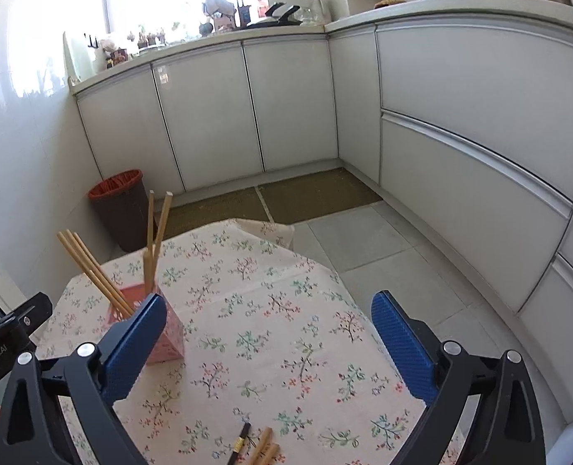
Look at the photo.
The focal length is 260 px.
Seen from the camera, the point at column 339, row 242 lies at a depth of 89.2cm.
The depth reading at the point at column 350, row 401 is 24.8cm.
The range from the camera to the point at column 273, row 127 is 112.6cm.
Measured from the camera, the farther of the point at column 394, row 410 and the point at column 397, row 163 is the point at column 397, row 163.
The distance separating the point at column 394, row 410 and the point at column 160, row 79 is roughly 124.5cm.
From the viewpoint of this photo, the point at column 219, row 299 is 40.5cm away.
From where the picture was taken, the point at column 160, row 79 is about 84.5cm away.
